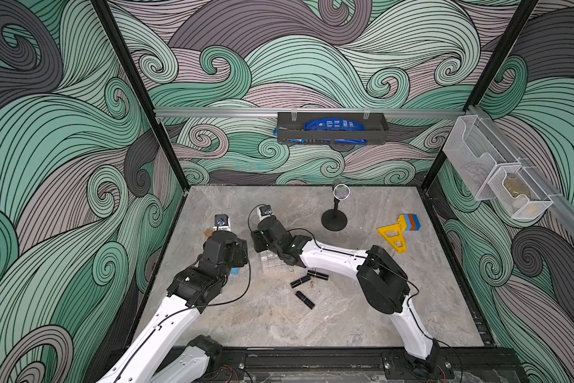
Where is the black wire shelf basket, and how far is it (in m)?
(294, 128), 0.946 m
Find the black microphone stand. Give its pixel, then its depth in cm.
(334, 219), 109.2 cm
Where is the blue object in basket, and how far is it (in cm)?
(323, 124), 94.4 cm
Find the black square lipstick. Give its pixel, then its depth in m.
(311, 305), 0.853 m
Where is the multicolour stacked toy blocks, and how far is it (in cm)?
(412, 222), 106.1 cm
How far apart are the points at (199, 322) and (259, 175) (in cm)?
67.8
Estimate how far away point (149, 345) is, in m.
0.43
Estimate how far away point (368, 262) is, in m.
0.57
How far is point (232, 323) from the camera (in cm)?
82.9
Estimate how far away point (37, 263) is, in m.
0.55
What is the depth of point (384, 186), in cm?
126.2
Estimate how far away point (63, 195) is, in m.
0.61
